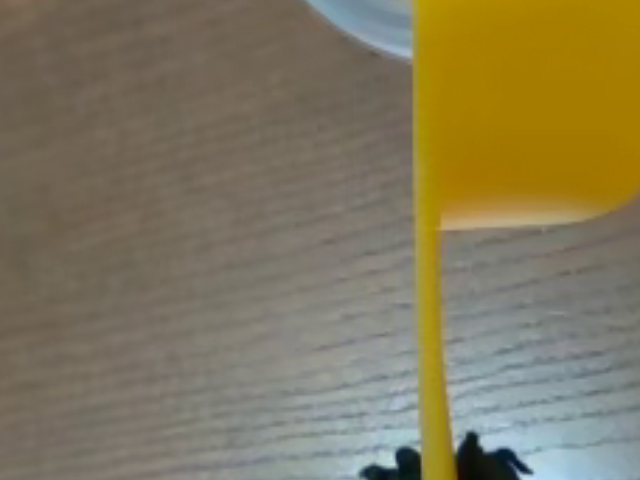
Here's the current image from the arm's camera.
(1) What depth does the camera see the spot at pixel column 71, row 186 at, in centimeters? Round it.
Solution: 26cm
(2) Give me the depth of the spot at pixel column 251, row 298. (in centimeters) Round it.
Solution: 25cm
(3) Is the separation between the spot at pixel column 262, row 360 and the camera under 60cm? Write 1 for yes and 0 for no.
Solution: 1
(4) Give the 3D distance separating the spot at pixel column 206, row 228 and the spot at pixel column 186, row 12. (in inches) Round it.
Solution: 2in
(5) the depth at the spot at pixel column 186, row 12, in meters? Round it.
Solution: 0.24m
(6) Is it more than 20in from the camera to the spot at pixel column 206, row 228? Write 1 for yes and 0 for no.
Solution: 0
